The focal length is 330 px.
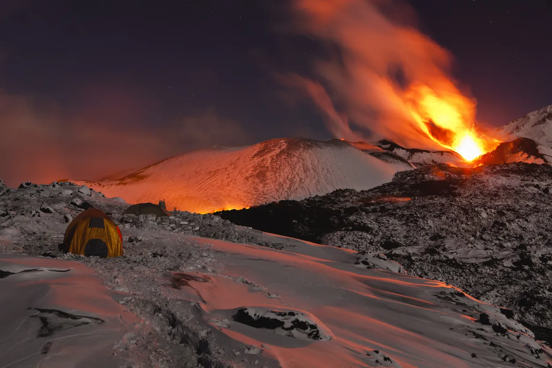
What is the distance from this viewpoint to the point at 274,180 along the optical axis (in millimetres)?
47750

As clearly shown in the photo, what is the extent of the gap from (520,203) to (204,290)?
32.0 metres

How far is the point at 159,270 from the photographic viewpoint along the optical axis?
1066cm

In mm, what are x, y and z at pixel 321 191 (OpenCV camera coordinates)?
(6370, 1016, 46344)

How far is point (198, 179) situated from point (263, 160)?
1084 centimetres

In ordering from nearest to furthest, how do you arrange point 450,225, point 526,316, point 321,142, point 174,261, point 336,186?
1. point 174,261
2. point 526,316
3. point 450,225
4. point 336,186
5. point 321,142

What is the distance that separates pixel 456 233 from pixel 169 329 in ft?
83.2

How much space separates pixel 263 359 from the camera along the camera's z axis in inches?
226

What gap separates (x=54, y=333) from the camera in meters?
5.48

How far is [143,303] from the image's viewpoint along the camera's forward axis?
25.0 ft

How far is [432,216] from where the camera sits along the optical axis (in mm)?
29578

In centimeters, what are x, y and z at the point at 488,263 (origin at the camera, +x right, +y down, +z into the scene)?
(1295, 486, 2017)

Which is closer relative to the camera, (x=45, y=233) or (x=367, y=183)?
(x=45, y=233)

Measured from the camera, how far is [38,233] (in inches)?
575

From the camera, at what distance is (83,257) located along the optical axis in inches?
460

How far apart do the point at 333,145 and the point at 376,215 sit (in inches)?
1262

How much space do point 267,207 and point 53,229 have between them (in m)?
22.9

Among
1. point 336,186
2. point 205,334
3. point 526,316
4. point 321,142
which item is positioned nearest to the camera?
point 205,334

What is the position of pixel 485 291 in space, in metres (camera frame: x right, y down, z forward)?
(10.94, 5.63, 17.33)

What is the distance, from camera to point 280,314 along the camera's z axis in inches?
293

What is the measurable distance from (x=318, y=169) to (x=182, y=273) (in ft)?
141

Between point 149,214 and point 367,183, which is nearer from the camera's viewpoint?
point 149,214

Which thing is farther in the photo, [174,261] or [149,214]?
[149,214]
